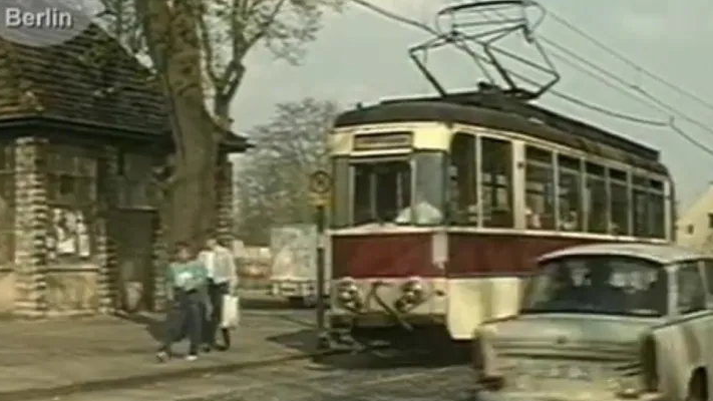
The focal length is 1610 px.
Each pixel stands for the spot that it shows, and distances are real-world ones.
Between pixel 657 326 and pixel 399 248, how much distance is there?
9244 millimetres

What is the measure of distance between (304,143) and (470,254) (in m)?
54.0

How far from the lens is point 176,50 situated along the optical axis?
1087 inches

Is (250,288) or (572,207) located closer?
(572,207)

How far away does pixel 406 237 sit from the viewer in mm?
22345

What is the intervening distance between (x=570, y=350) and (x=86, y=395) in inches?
333

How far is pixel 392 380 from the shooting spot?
21.6 metres

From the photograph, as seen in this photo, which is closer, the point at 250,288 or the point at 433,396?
the point at 433,396

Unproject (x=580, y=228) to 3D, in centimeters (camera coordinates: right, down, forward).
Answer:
(366, 45, 2624)

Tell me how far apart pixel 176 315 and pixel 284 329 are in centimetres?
837

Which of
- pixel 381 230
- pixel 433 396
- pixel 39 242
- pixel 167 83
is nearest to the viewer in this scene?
pixel 433 396

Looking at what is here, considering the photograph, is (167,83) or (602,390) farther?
(167,83)

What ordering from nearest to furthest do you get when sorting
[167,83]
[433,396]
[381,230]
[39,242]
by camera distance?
[433,396]
[381,230]
[167,83]
[39,242]

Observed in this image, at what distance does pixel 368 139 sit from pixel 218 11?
8.08 m

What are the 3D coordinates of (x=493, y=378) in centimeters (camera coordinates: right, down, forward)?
(118, 152, 1373)

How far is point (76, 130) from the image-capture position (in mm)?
34282

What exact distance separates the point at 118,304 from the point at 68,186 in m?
3.06

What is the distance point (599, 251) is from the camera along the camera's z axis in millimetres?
14606

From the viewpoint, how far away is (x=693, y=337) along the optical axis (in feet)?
45.9

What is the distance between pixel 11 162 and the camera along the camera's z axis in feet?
112

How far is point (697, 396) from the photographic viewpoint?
14.1 meters

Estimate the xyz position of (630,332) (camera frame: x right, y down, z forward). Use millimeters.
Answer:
(2256, 1087, 13177)

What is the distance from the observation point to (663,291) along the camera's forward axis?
14151 mm
